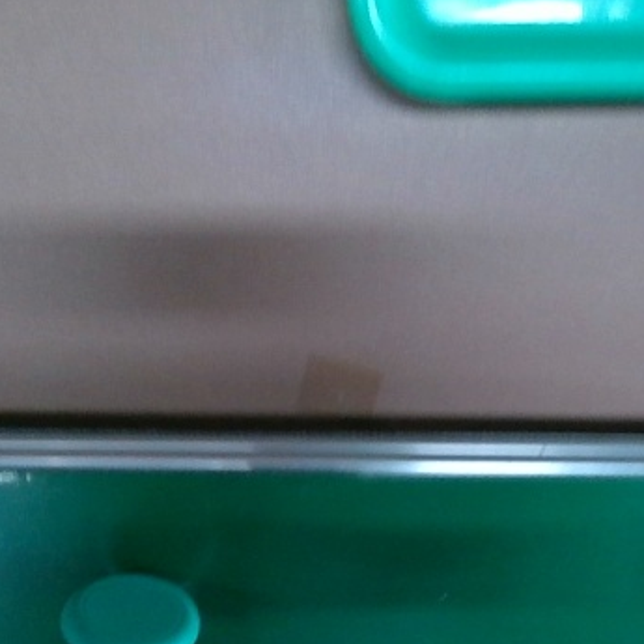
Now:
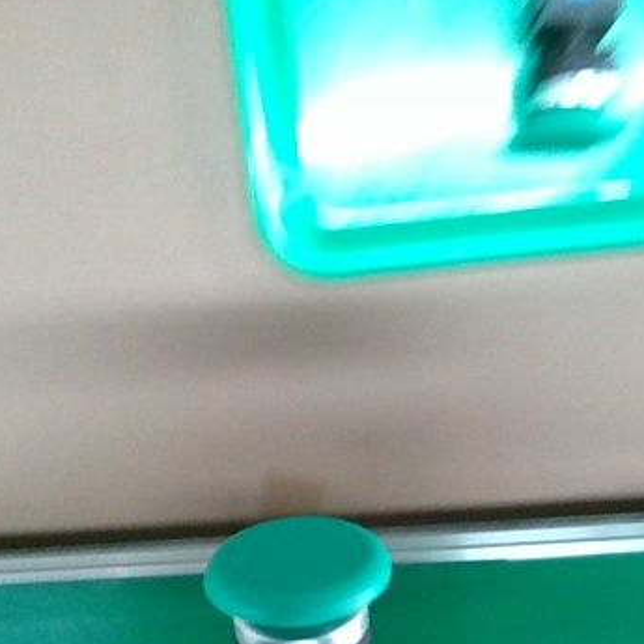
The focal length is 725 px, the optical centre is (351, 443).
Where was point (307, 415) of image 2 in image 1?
[366, 288]
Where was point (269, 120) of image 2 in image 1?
out of view
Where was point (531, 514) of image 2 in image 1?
[618, 433]
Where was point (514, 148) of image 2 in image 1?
out of view
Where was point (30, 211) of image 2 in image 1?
out of view
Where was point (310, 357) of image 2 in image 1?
[380, 211]
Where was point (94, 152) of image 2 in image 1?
out of view
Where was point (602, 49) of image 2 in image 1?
out of view
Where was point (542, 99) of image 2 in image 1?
out of view
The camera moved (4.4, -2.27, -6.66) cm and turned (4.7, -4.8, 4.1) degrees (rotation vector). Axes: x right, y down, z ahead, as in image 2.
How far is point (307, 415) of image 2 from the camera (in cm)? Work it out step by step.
Match in image 1: (366, 288)
Lens distortion: small
With the camera's turn undone = (366, 288) rotated by (-4.7, 4.8, -4.1) degrees = (417, 346)
Parallax in x = 417 − 307 = 110 px
Pixels from centre = 417 − 351 = 66 px
Depth = (focal length × move right − pixels from centre × move ahead) / parallax = (725 × 4.4 − 66 × (-6.66)) / 110 = (3190 − (-439.56)) / 110 = 3629.56 / 110 = 33.0 cm
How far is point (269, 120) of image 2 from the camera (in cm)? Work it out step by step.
Match in image 1: out of view, so can't triangulate
Depth ≈ 27.6 cm
